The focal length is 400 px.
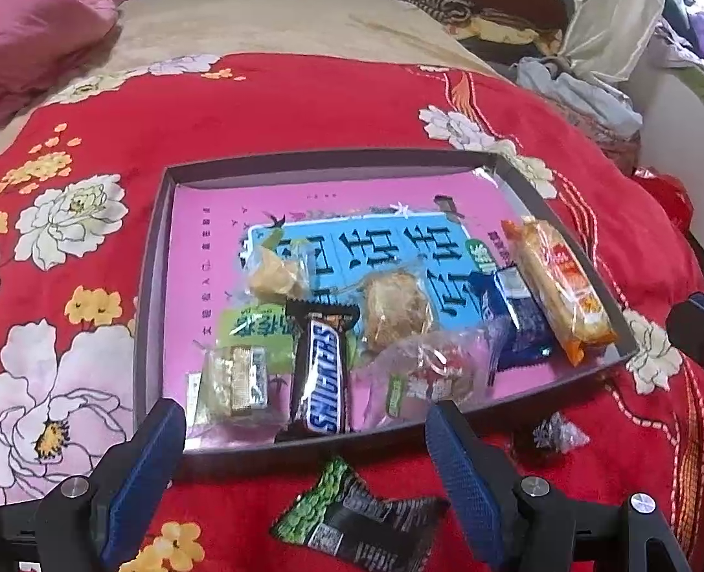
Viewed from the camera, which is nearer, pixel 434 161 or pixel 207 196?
pixel 207 196

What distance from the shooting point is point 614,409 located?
0.756 feet

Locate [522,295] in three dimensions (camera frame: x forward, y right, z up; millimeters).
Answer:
(240, 109, -5)

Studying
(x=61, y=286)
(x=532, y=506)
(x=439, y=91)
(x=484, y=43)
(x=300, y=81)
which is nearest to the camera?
(x=532, y=506)

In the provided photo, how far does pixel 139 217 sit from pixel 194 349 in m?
0.135

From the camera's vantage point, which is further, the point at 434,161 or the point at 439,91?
the point at 439,91

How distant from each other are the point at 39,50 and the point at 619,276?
886 millimetres

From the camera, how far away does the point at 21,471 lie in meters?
0.136

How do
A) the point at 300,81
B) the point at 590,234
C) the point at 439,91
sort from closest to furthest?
1. the point at 590,234
2. the point at 300,81
3. the point at 439,91

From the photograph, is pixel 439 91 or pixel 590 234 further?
pixel 439 91

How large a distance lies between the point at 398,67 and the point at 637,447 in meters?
0.608

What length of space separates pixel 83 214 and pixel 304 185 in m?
0.185

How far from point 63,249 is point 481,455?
29.4cm

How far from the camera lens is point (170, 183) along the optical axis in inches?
11.37

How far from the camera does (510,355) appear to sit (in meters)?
0.232

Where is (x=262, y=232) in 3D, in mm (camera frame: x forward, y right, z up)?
(287, -65, 39)

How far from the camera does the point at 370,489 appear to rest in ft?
0.597

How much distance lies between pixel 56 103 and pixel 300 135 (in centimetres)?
37.3

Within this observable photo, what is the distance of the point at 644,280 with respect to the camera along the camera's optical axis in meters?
0.315

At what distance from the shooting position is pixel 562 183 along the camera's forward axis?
0.391 metres

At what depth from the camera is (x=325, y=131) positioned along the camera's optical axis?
0.402m

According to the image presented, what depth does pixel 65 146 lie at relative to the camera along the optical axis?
33.7 cm

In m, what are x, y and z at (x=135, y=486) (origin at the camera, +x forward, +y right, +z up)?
(0.069, -0.046, -0.043)
